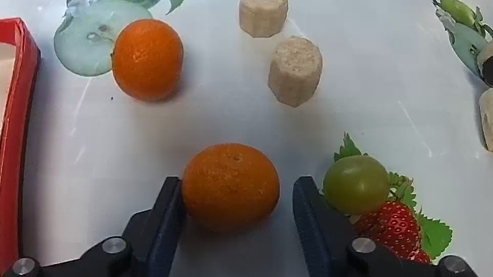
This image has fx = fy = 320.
In terms of the image's left and right, which way does the green grape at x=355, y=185 go to reach the small orange at x=229, y=180?
A. right B. left
=> B
Is the small orange at x=229, y=180 narrow enough for gripper fingers that max out at 6 cm?
A. Yes B. No
=> A
